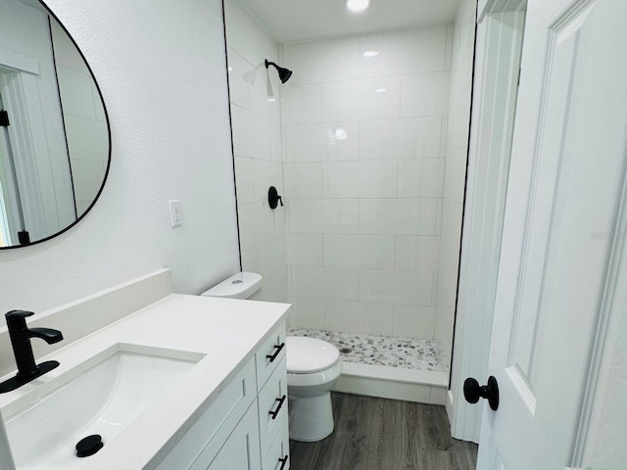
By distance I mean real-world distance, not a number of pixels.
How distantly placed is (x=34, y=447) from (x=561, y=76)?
1265 mm

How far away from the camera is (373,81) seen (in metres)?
2.28

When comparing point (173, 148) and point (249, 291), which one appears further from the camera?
point (249, 291)

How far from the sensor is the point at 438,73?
2.17 meters

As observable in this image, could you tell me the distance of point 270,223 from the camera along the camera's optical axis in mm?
2373

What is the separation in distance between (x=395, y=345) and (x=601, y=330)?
2.27 metres

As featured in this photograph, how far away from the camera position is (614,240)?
0.36m

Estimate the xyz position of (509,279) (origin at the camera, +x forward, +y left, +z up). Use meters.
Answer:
(0.69, -0.43, -0.10)

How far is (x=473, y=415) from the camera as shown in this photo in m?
1.68

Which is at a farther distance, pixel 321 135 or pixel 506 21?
pixel 321 135

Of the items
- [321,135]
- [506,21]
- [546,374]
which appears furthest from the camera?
[321,135]

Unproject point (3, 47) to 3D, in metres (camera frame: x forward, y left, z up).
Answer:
(0.81, 0.80, 0.48)

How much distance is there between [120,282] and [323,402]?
1244 millimetres

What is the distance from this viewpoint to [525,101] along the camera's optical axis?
630 millimetres

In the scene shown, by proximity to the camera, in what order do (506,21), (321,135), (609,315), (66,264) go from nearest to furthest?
1. (609,315)
2. (66,264)
3. (506,21)
4. (321,135)

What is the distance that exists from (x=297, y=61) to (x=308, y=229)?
4.26 feet

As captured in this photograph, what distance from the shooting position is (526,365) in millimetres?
601

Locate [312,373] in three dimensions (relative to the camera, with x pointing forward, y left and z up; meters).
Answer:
(1.62, 0.01, -0.71)

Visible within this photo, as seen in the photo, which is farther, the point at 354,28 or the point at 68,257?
the point at 354,28

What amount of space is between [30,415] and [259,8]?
217 cm

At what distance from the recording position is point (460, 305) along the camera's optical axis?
1689 mm

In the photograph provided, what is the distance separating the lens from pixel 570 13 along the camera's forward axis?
1.58ft

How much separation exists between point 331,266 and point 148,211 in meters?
1.65
